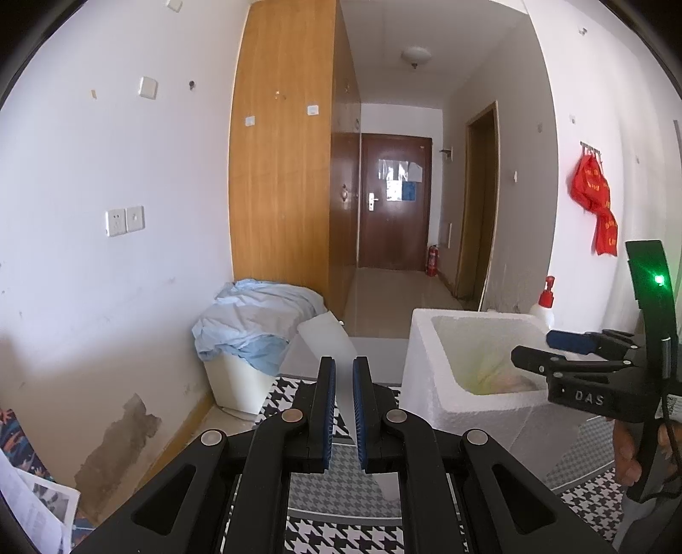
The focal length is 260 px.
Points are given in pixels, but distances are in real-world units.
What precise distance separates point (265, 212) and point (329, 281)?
0.523 meters

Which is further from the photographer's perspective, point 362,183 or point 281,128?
point 362,183

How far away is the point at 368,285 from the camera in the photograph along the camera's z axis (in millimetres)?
3235

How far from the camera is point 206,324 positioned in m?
1.084

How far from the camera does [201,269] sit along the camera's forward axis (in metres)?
1.162

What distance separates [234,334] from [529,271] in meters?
1.709

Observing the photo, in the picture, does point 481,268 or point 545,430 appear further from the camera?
point 481,268

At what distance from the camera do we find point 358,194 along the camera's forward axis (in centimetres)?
352.6

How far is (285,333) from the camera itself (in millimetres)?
1072

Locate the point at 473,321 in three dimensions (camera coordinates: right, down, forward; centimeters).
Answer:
(15.8, 3.0, 28.9)

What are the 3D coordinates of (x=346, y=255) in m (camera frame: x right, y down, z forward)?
(0.033, -0.372, 2.336)

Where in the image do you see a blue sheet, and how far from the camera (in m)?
(252, 324), 1.089 m

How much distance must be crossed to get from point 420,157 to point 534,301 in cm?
285.6

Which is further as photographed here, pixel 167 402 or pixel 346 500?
pixel 167 402

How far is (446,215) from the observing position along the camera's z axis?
3243 mm

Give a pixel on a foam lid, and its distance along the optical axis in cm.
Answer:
[328,341], 13.6 cm

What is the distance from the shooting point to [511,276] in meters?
1.602

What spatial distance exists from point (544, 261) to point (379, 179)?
2.810 m

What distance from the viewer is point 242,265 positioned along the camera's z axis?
1474 mm
